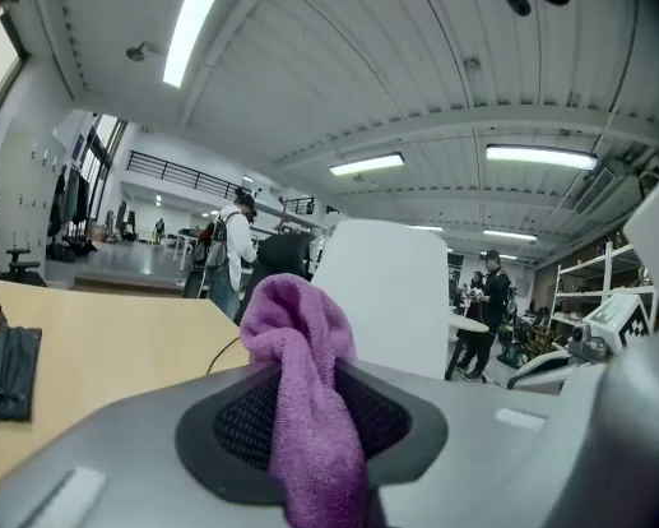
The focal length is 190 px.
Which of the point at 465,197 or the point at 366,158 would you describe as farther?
the point at 465,197

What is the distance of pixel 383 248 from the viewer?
6.82 inches

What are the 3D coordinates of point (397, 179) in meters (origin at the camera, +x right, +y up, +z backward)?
(1.332, 1.636, -3.518)

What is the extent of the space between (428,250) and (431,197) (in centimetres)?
416.2

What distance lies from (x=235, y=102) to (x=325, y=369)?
10.264ft

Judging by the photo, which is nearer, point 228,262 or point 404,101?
point 228,262

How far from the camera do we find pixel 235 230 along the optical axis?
1.356 metres

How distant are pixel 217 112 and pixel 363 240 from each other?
3.363m

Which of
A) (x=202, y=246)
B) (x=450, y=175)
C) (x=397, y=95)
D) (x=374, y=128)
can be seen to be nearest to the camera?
(x=202, y=246)

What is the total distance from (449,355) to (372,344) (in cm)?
378.0

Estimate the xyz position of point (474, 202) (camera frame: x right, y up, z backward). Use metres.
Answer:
(2.821, 1.177, -3.226)

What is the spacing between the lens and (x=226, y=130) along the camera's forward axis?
258.6cm

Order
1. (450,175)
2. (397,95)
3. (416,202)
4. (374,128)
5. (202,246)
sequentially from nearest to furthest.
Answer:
(202,246) < (397,95) < (374,128) < (450,175) < (416,202)

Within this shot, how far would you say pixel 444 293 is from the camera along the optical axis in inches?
7.21

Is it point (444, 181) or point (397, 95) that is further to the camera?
point (444, 181)

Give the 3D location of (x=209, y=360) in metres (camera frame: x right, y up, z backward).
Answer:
(-0.304, -0.252, -0.409)

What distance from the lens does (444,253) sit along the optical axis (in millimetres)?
184

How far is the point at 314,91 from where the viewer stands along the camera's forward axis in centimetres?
173.2

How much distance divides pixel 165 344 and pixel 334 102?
104.38 inches

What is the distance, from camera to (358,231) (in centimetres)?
18.9

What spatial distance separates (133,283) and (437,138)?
14.976 ft

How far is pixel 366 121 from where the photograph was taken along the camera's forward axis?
2145 mm

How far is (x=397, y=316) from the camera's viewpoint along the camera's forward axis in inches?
6.38
